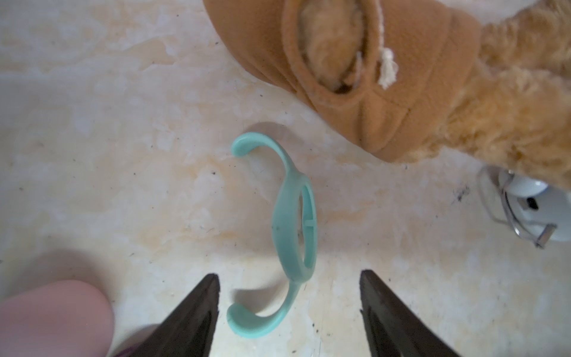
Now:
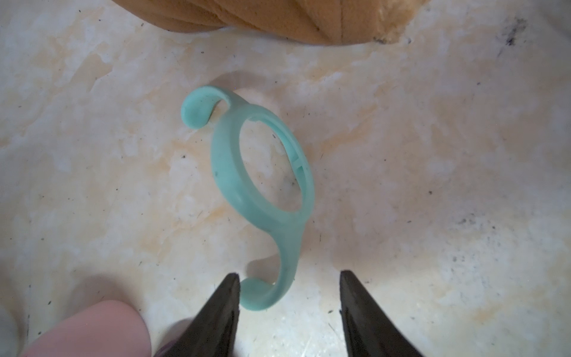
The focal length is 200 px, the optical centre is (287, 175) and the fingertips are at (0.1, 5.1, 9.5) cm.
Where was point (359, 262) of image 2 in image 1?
[328, 317]
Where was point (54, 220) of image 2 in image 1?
[46, 175]
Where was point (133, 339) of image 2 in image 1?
[97, 330]
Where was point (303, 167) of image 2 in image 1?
[314, 228]
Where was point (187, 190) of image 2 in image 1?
[206, 204]
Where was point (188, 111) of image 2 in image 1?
[240, 144]
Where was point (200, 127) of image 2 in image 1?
[239, 156]
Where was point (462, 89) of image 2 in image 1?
[427, 215]
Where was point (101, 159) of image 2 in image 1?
[129, 138]
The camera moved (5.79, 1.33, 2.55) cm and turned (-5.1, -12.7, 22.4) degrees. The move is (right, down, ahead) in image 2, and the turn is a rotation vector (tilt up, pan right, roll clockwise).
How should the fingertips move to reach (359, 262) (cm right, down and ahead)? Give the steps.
Same point in image 1: (328, 317)
Lens distortion: small
With the camera's turn undone = (328, 317) rotated by (5.1, 12.7, -22.4) degrees = (424, 269)
Disparity in x = 424 − 359 = 65 px
Pixels from centre = 424 − 287 = 137 px
Depth = (focal length × move right − pixels from centre × move ahead) ÷ disparity = (200 × 5.79 − 137 × 2.55) ÷ 65 = (1158 − 349.35) ÷ 65 = 808.65 ÷ 65 = 12.4 cm
Right of the camera ≈ 4.5 cm
Down from the camera ≈ 5.1 cm
From the fingertips = (right, down, depth) − fingertips = (4.5, 5.1, 12.4) − (0.1, 5.1, 9.5) = (4.4, 0.0, 2.9) cm
Between the fingers? no
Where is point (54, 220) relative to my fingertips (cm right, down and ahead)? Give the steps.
Same point in image 1: (46, 175)
Lens distortion: small
With the camera's turn undone = (46, 175) rotated by (5.1, 12.7, -22.4) degrees = (145, 225)
Disparity in x = 145 − 54 = 91 px
Pixels from centre = 145 − 287 = -142 px
Depth = (focal length × move right − pixels from centre × move ahead) ÷ disparity = (200 × 5.79 − (-142) × 2.55) ÷ 91 = (1158 − (-362.1)) ÷ 91 = 1520.1 ÷ 91 = 16.7 cm
Right of the camera ≈ -19.5 cm
Down from the camera ≈ 3.5 cm
From the fingertips = (right, down, depth) − fingertips = (-19.5, 3.5, 16.7) − (0.1, 5.1, 9.5) = (-19.6, -1.6, 7.2) cm
Between the fingers? no
